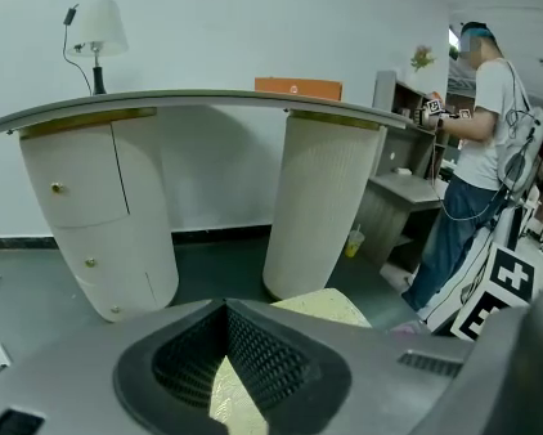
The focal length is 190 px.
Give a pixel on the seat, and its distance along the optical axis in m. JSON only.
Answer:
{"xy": [326, 304], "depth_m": 0.344}

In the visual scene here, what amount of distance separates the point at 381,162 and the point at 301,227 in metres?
1.033

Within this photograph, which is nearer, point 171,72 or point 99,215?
point 99,215

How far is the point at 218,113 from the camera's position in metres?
0.753

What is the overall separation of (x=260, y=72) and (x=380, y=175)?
0.963 meters

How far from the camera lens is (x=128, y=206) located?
38.3cm

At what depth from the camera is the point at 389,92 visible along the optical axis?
0.925 metres

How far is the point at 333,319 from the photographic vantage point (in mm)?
316

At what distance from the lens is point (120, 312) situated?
49.4 centimetres

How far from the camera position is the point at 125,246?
16.32 inches

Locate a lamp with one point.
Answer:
[99,28]

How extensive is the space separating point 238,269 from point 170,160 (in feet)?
2.039

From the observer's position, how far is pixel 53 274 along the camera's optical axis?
1.908 feet

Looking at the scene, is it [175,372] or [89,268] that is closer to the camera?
[175,372]

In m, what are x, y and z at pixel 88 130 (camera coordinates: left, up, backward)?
(0.342, 0.168, -0.246)

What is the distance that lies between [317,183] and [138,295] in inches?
25.58

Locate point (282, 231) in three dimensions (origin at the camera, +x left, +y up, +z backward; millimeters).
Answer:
(-38, -47, -686)

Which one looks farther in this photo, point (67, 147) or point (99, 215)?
point (99, 215)

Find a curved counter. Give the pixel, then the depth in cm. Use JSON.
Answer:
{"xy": [200, 97], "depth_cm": 28.2}

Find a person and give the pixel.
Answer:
[471,173]

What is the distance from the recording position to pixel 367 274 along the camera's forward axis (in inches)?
41.15
